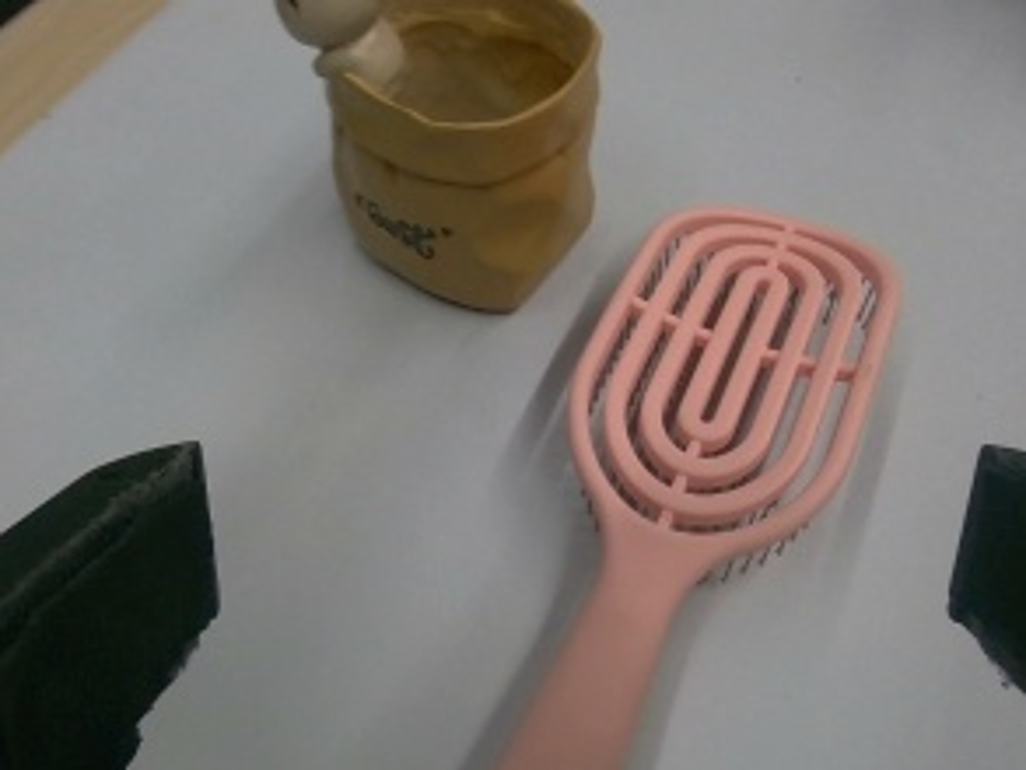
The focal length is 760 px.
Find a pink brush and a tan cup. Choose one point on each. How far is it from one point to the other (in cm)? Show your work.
Pink brush: at (730, 369), depth ≈ 21.0 cm
Tan cup: at (467, 194), depth ≈ 20.8 cm
Difference in the image plane ≈ 8.7 cm
Depth difference = 21.0 − 20.8 = 0.2 cm
Distance = √(difference in the image plane² + depth difference²) = √(8.7² + 0.2²) = 8.7 cm
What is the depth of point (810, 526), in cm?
21.6
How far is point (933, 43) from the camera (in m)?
0.320
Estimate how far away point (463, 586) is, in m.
0.211
